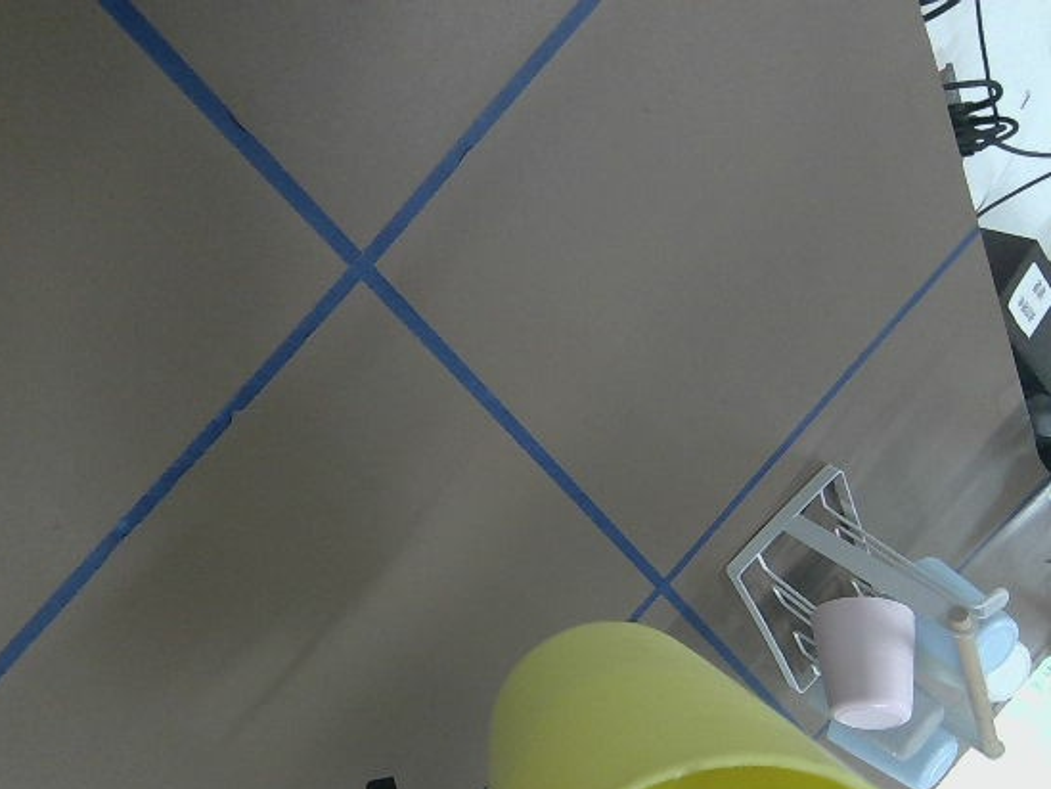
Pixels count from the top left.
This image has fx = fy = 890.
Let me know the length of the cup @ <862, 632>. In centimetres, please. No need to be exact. Around 10 cm.
